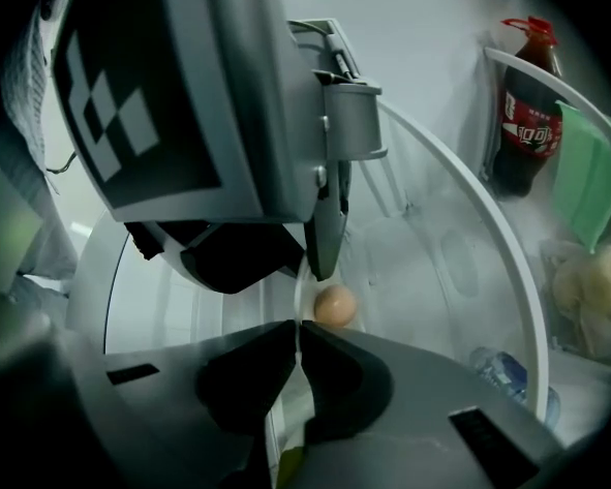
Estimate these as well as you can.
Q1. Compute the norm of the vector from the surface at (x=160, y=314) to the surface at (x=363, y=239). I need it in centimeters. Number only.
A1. 42

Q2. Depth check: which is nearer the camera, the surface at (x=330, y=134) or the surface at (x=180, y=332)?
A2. surface at (x=330, y=134)

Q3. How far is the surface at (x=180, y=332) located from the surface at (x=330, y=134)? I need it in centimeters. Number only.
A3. 26

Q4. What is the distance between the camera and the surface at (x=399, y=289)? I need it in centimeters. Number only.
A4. 30

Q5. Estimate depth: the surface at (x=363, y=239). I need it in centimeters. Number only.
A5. 38

